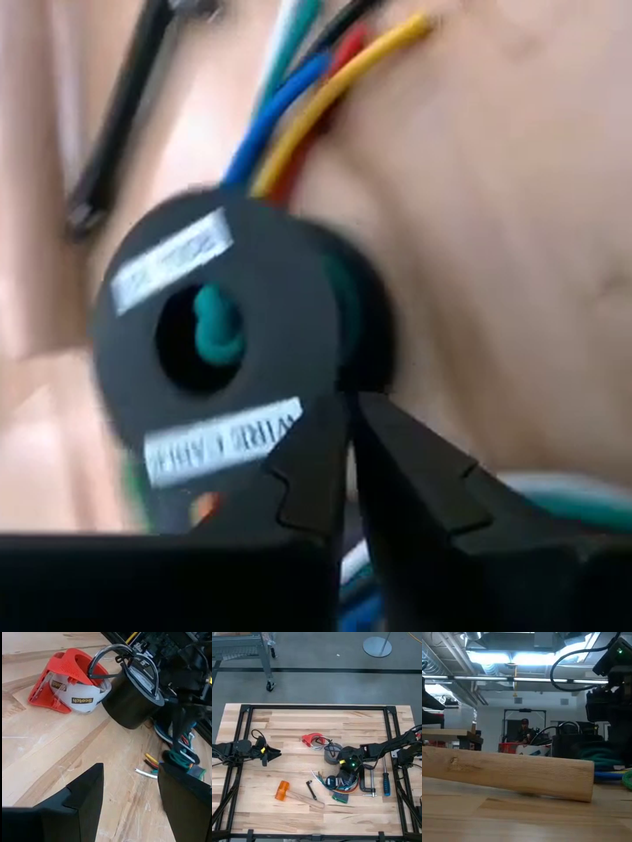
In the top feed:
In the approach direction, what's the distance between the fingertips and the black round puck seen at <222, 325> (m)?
0.017 m ahead.

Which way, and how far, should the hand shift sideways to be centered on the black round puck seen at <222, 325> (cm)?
2.7 cm left or so.

